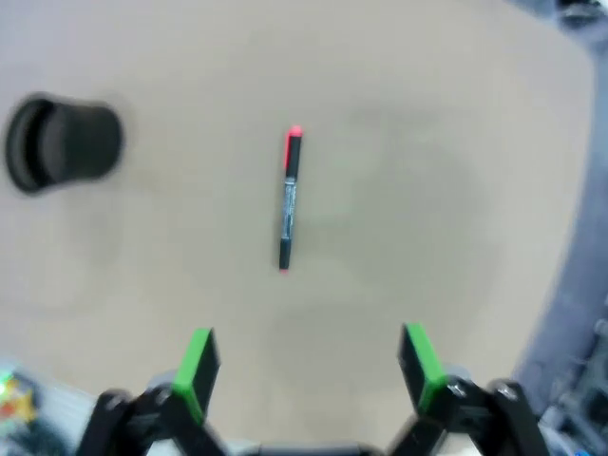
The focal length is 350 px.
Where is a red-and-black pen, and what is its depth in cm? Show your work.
Position in the image: (288, 199)
Edges: (281, 270), (295, 125)
Span in the image = sqrt((295 - 281)^2 + (270 - 125)^2) = 146 px
Real span: about 13.7 cm
Depth = focal length * real span / span in the image = 350 * 13.7 / 146 = 32.8 cm
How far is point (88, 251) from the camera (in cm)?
33.3
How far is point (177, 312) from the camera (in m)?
0.349
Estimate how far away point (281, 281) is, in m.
0.341
